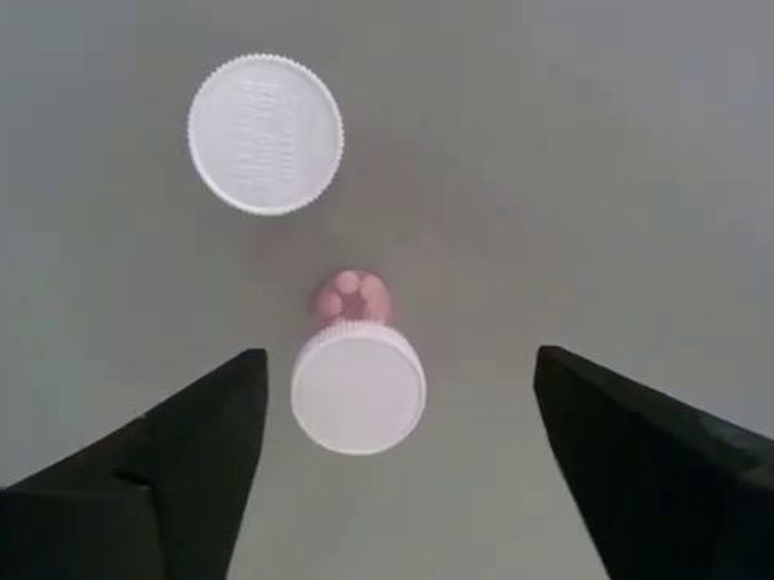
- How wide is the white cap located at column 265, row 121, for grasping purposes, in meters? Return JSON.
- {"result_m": 0.026}
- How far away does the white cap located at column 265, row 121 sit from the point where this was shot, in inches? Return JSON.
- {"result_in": 3.4}
